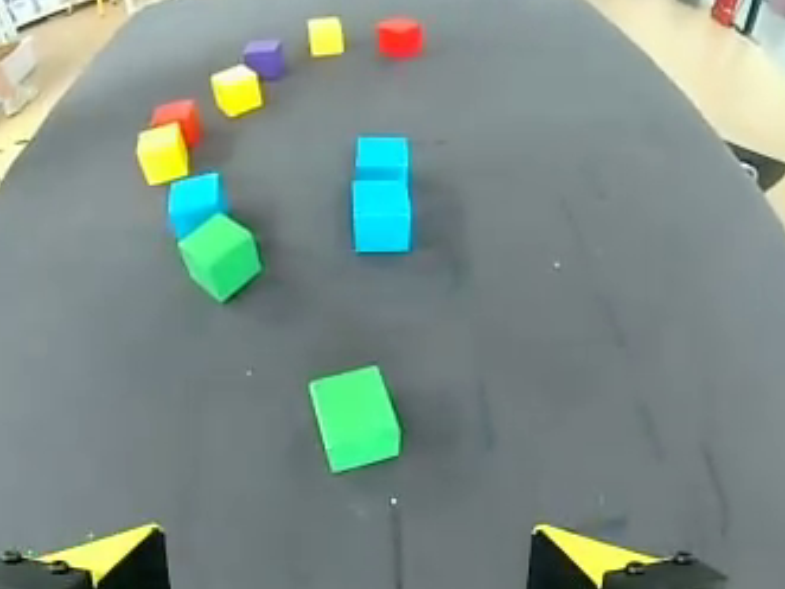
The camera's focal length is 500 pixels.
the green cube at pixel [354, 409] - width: 1.2 in.
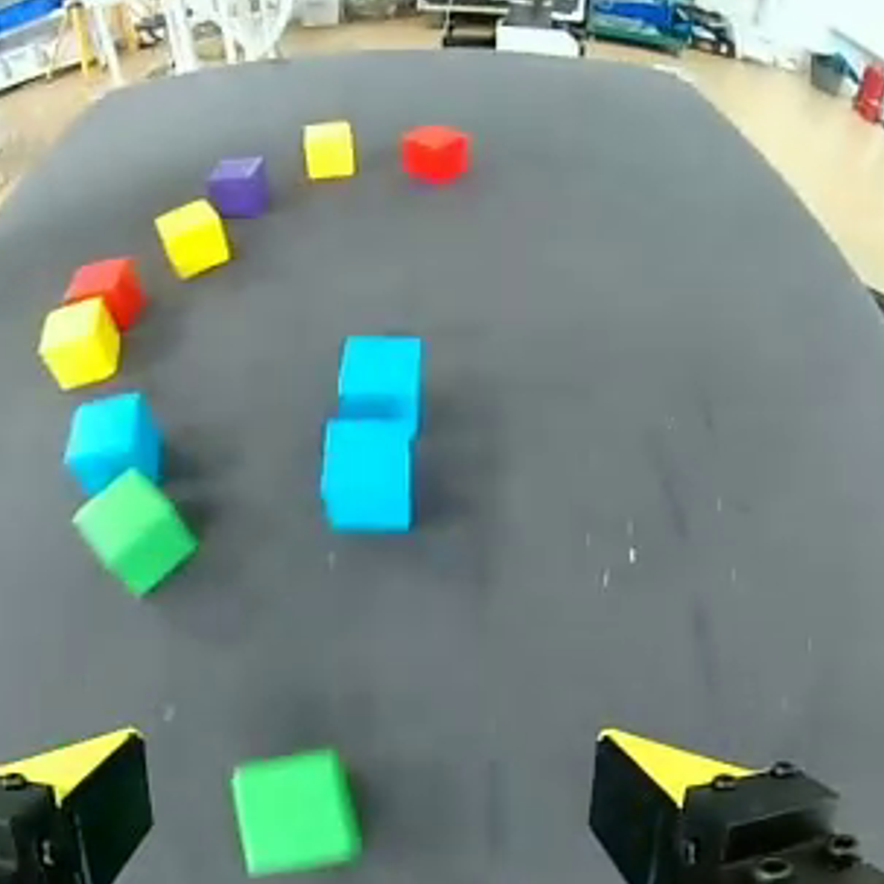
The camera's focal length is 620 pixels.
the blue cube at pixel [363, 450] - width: 1.2 in.
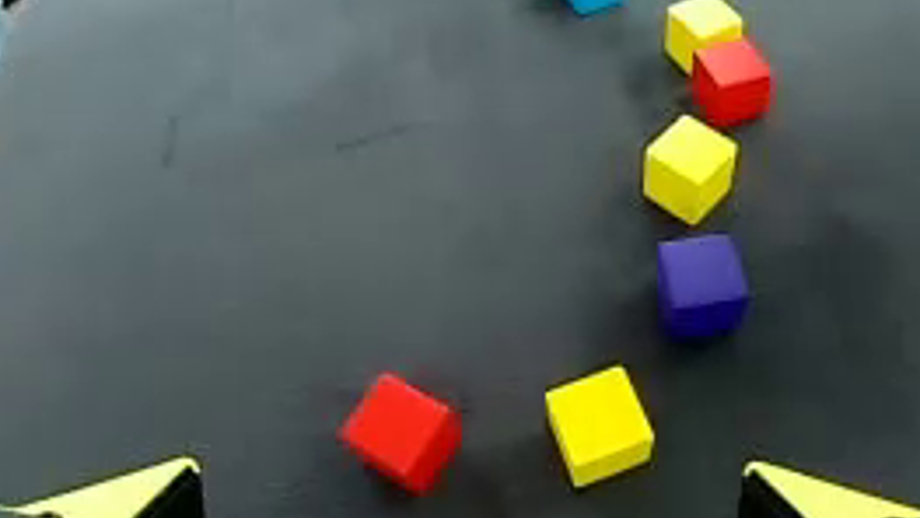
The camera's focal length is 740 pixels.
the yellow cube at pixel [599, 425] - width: 1.3 in.
